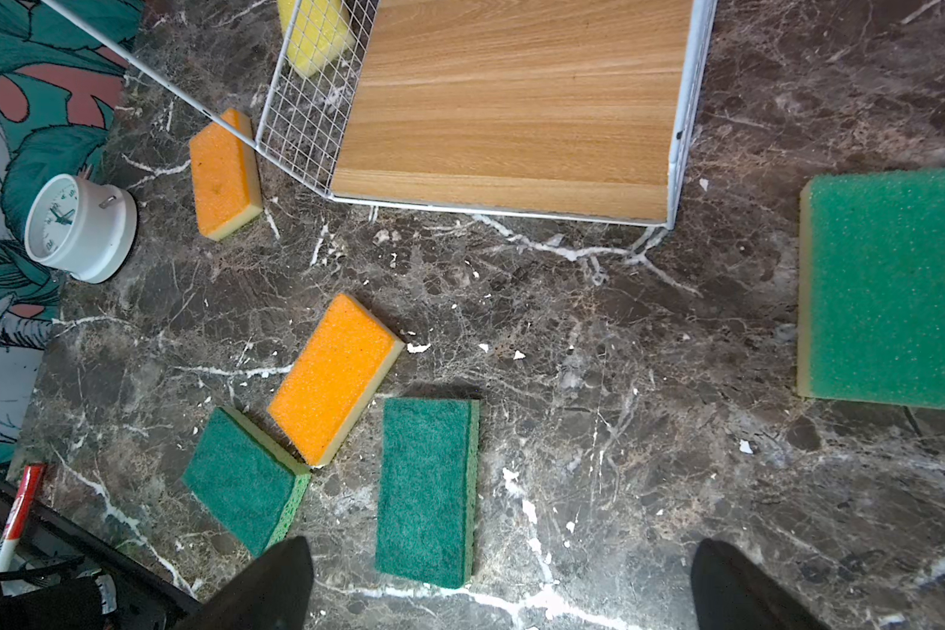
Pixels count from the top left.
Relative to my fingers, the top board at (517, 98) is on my right.
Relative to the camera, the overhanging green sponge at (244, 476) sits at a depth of 34.5 cm.
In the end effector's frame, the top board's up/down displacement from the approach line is 9.8 cm up.
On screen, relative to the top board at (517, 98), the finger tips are lower.
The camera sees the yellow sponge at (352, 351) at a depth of 32.7 cm.
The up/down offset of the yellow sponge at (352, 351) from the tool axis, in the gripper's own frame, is 7.2 cm down.
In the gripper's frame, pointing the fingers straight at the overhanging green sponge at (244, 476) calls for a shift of 21.8 cm left and 17.0 cm down.
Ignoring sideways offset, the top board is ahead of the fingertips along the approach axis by 29.8 cm.
